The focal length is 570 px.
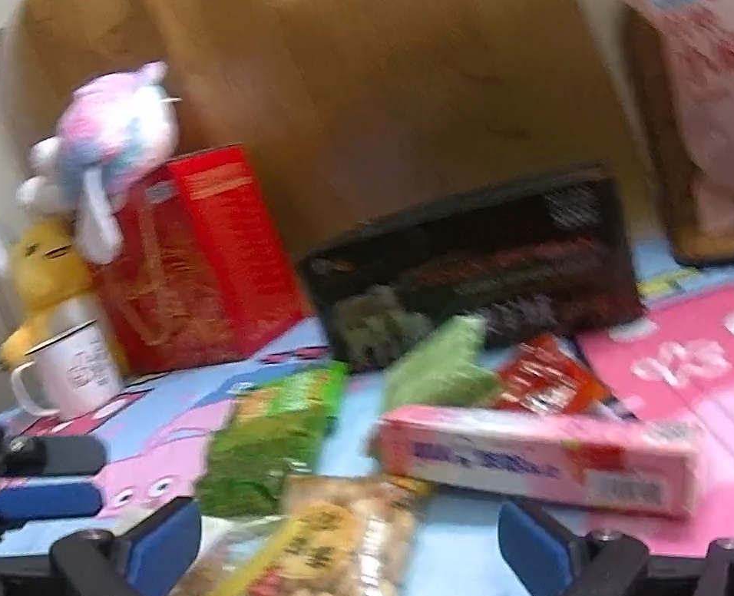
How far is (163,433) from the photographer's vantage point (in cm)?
38.9

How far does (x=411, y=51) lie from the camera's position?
19.05 inches

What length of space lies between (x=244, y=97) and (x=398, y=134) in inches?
6.89

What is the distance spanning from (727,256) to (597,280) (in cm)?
11.1

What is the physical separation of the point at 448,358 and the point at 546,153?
0.308m

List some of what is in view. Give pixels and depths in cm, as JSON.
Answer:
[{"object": "long pink box", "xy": [538, 461], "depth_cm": 17.3}, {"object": "red packet", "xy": [550, 384], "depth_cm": 23.8}, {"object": "red gift box", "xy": [200, 261], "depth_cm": 50.6}, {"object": "white mug", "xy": [74, 369], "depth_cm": 53.0}]

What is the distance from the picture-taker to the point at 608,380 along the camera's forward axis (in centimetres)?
24.3

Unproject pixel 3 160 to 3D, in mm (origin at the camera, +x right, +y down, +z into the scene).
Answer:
(-568, -235, 756)

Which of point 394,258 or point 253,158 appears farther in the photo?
point 253,158

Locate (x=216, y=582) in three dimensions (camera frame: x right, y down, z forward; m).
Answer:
(-0.051, 0.096, 0.174)

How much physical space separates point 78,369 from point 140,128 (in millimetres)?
255

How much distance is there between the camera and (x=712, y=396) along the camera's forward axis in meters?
0.197

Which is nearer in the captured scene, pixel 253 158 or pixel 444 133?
pixel 444 133

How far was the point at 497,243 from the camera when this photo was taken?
12.27 inches

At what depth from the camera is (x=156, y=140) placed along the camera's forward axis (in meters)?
0.554

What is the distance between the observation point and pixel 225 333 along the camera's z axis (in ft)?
1.714

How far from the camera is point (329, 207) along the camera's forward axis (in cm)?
58.2

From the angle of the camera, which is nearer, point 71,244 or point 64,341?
point 64,341
